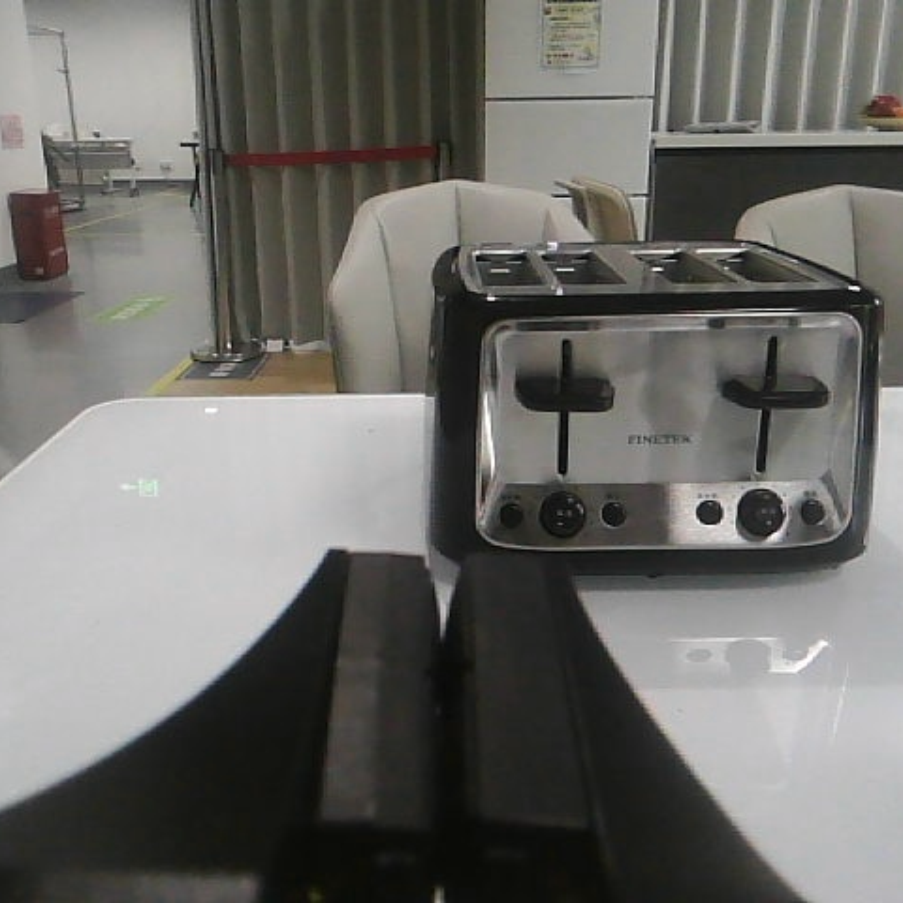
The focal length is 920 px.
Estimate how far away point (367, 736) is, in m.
0.08
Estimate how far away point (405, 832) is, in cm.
7.3
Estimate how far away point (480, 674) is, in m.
0.09
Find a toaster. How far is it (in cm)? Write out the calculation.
Pixel: (657, 409)
Edge pixels: (433, 408), (875, 408)
Size in the image = 875 - 433 = 442 px
Actual size ≈ 25.0 cm
Distance = focal length × actual size / size in the image = 920 × 25.0 / 442 = 52.0 cm
